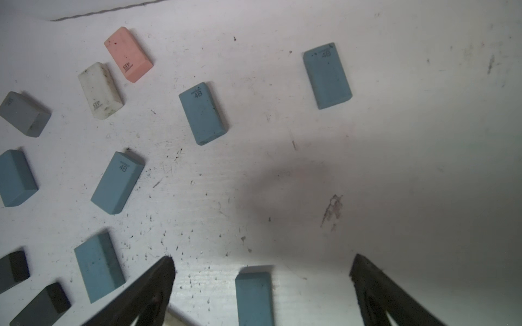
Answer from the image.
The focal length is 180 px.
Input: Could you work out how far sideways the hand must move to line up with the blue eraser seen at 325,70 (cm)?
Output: right 4.8
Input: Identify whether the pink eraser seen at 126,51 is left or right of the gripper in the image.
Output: left
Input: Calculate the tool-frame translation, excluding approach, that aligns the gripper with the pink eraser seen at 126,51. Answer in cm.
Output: left 12.7, up 9.7
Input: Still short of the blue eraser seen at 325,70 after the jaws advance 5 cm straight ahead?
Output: yes
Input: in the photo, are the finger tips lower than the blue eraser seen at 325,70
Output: yes
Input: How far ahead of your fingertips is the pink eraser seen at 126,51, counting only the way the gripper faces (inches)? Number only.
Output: 5.0
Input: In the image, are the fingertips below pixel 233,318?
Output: no
